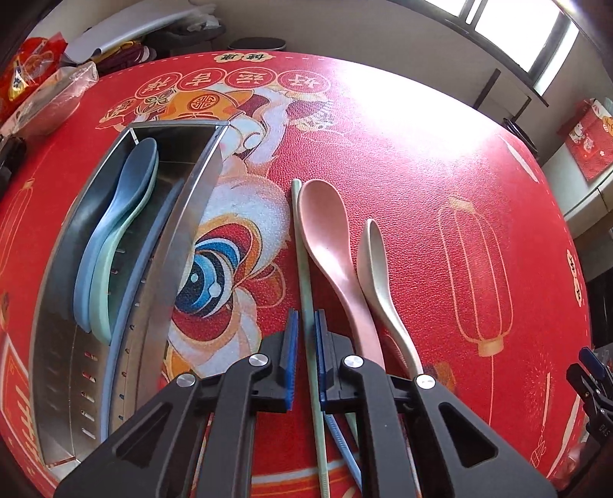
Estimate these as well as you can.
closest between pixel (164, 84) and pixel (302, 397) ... Pixel (302, 397).
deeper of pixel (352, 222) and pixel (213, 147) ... Pixel (352, 222).
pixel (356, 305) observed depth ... 12 cm.
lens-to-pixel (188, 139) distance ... 15 cm.
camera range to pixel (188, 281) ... 13 cm.
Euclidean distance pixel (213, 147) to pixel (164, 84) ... 25 cm.
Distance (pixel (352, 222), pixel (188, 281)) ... 12 cm.
